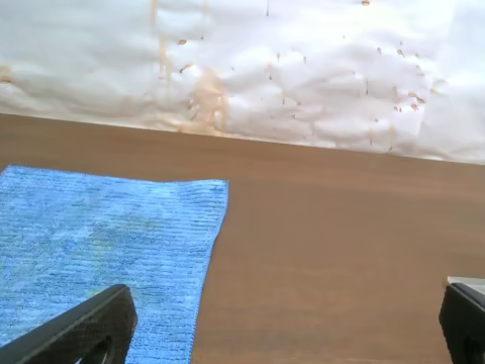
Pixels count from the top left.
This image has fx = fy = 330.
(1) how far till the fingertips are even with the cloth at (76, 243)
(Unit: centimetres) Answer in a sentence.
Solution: Counting only the direction the gripper points, the cloth at (76, 243) is ahead of the jaw tips by 19.0 centimetres.
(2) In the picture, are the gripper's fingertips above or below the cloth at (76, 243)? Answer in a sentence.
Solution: In the picture, the gripper's fingertips are below the cloth at (76, 243).
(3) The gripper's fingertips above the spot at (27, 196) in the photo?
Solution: No.
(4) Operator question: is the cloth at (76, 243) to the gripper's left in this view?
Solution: yes
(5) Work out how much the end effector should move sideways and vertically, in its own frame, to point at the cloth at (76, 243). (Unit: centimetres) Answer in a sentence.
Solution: The alignment correction needed for the cloth at (76, 243) in the gripper frame is 22.5 centimetres to the left and 13.3 centimetres down.
